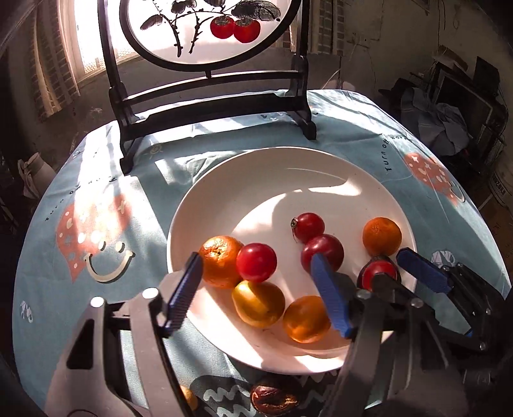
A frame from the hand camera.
Prompt: Say the blue patterned cloth at pixel (100, 213) is blown leftward. Does it drift toward the edge or the middle of the image?
Response: the edge

Prompt: In a mirror-image copy of this picture, where would the glossy red cherry tomato at pixel (257, 261) be relative to the blemished round orange fruit at pixel (382, 236): left or right?
Response: right

Prompt: If the glossy red cherry tomato at pixel (257, 261) is towed to the left on screen, is it being pulled toward the blemished round orange fruit at pixel (382, 236)?
Response: no

Prompt: Scanning the photo from top to bottom, which of the blemished round orange fruit at pixel (382, 236) or the orange-yellow fruit at pixel (307, 322) would you reach last?
Response: the orange-yellow fruit

Prompt: If pixel rows were numbered from the bottom of the photo upward, which of the orange-yellow fruit at pixel (307, 322) or the blemished round orange fruit at pixel (382, 236) would sit on a lower-numbered row?
Response: the orange-yellow fruit

Prompt: Ignoring the half of the frame that the part of the blue patterned cloth at pixel (100, 213) is missing from, which half remains to look at, right or left?
Response: left

